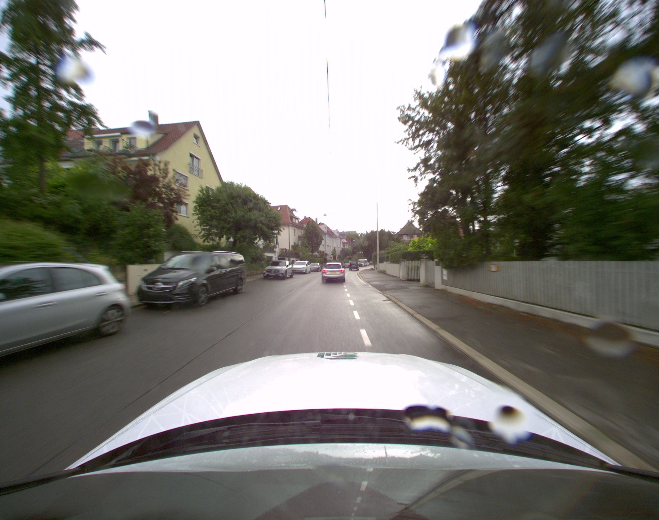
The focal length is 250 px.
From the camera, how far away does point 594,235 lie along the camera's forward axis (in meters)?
4.60

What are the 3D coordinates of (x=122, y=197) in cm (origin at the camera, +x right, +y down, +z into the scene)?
(-989, -284, 1152)

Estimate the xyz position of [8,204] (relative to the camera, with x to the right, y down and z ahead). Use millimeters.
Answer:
(-12655, -2090, 9591)

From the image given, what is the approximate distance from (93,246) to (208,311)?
862 cm

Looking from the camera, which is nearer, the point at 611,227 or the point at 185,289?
the point at 611,227

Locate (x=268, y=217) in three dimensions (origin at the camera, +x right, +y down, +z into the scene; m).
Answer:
(-6.19, -3.79, 23.36)

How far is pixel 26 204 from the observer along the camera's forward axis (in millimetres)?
9791

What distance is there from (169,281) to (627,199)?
1067cm

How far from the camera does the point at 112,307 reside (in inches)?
202

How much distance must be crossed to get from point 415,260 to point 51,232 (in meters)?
17.1

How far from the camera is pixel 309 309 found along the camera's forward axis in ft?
24.7

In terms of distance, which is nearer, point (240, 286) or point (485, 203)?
point (485, 203)

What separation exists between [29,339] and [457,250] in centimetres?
1032

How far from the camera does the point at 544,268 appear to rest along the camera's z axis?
5.51 metres

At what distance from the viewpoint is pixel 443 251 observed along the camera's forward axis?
367 inches

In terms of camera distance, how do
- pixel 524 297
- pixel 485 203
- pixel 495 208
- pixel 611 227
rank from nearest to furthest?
1. pixel 611 227
2. pixel 524 297
3. pixel 495 208
4. pixel 485 203

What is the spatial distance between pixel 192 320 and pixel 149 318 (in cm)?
135

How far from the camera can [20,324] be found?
3620 millimetres

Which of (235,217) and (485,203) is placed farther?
(235,217)

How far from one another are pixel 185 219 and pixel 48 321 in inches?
960

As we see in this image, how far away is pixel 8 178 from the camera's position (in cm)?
954

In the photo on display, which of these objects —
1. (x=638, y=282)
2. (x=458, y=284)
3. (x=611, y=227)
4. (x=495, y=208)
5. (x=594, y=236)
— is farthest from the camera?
(x=458, y=284)

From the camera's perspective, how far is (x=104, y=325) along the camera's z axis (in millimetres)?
4971
